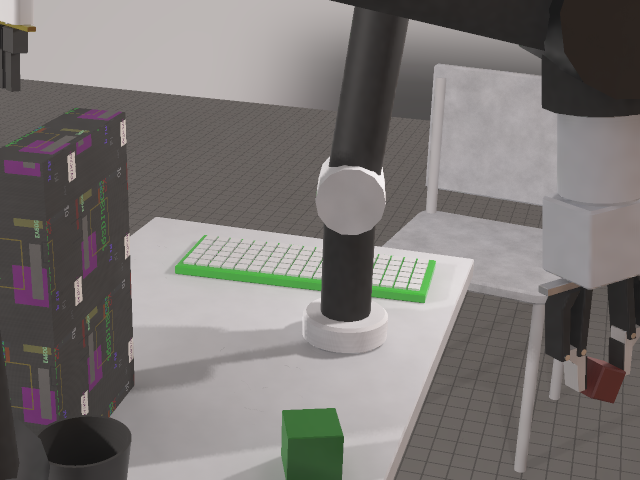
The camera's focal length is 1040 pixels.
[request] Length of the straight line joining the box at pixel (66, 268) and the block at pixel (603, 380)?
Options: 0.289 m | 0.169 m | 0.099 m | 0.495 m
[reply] 0.495 m
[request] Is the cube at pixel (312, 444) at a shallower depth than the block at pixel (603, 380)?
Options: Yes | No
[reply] No
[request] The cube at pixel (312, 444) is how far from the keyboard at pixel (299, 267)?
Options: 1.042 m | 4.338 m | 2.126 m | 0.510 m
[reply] 0.510 m
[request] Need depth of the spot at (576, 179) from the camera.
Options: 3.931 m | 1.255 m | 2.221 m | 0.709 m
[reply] 0.709 m
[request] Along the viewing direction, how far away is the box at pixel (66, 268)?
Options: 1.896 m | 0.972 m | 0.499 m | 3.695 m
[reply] 0.972 m
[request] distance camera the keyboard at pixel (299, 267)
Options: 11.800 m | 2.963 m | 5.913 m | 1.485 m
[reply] 1.485 m
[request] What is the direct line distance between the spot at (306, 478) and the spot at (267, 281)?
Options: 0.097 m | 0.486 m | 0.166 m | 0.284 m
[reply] 0.486 m
